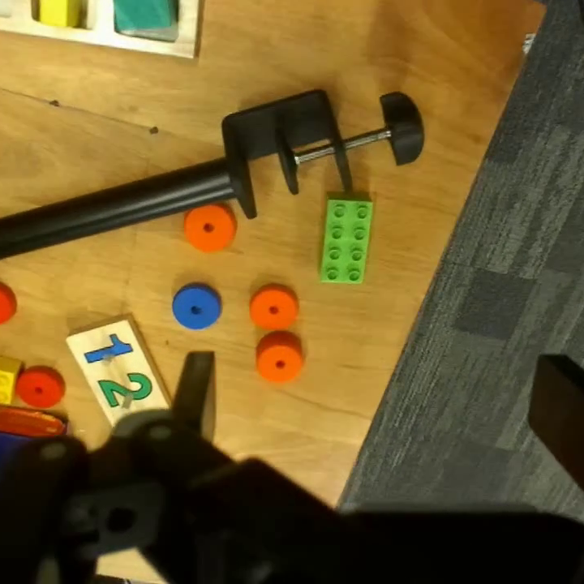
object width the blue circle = 1.5 in
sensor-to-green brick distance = 16.6 in
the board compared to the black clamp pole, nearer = the black clamp pole
